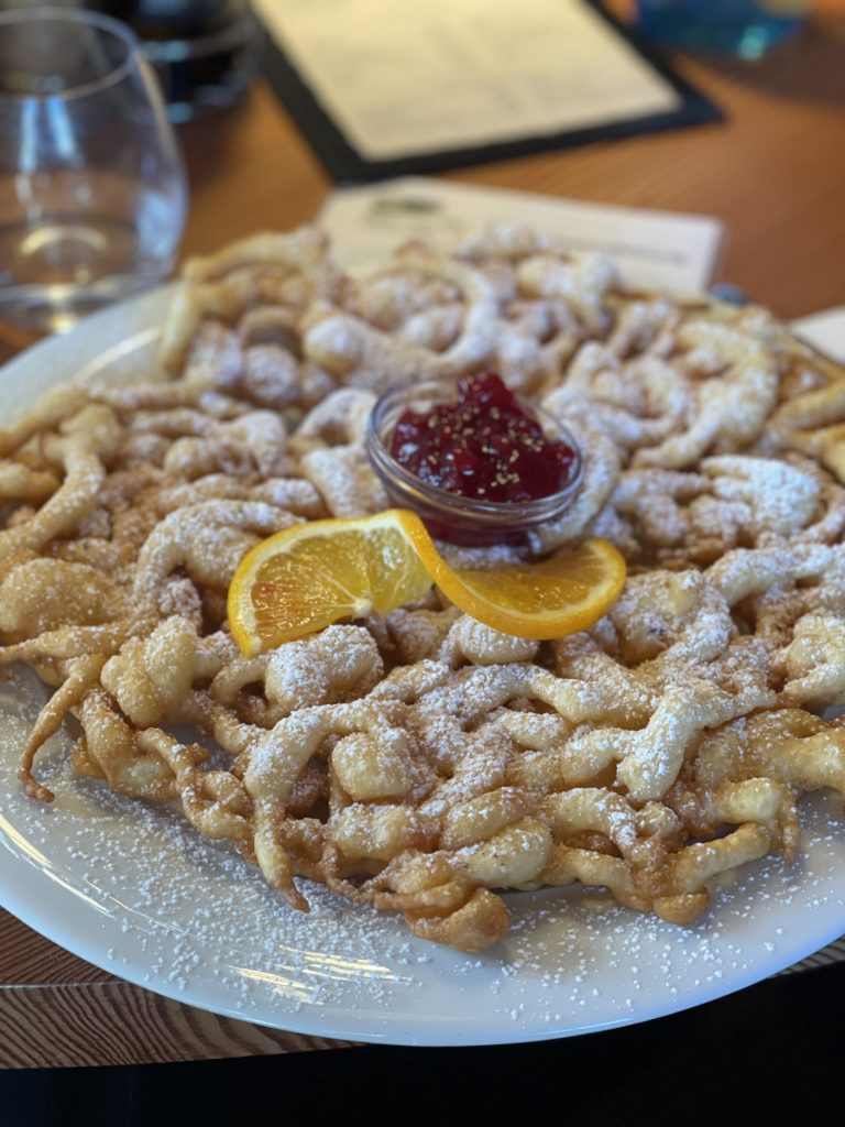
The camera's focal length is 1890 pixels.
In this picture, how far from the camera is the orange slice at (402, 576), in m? 0.537 m from the camera.
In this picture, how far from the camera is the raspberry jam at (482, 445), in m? 0.560 m from the camera.
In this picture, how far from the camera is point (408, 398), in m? 0.597 m from the camera.
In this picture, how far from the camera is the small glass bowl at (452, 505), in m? 0.547 m from the camera.
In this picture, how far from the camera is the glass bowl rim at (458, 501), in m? 0.546 m from the camera.
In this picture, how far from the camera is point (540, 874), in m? 0.485 m from the camera.
